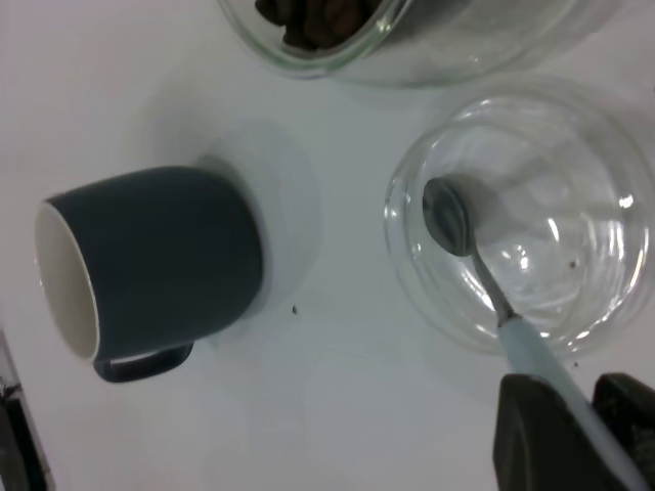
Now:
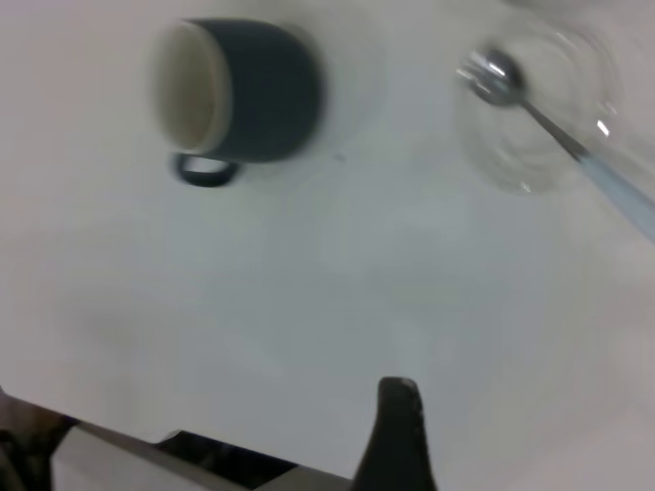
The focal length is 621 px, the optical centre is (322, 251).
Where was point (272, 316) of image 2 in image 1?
out of view
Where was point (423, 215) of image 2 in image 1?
[404, 393]
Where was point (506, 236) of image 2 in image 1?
hidden
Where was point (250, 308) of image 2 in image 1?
out of view
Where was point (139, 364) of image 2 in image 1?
out of view
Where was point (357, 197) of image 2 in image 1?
[322, 371]
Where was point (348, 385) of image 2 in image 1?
out of view
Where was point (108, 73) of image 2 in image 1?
hidden
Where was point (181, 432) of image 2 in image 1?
out of view
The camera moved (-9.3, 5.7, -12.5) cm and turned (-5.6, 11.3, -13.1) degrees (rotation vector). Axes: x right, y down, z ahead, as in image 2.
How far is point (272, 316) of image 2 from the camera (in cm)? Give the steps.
Match in image 1: out of view, so can't triangulate
Depth by eye ≈ 50.6 cm
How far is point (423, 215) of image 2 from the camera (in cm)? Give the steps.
Match in image 1: (404, 393)
Lens distortion: small
Without the rotation = (404, 393) rotated by (5.6, -11.3, 13.1) degrees = (255, 331)
Shift in x = 255 - 423 = -168 px
Pixels from centre = 255 - 322 = -67 px
Depth = (focal length × move right - pixels from centre × move ahead) / shift = (621 × (-9.3) - (-67) × (-12.5)) / (-168) = (-5775.3 - 837.5) / (-168) = -6612.8 / (-168) = 39.4 cm
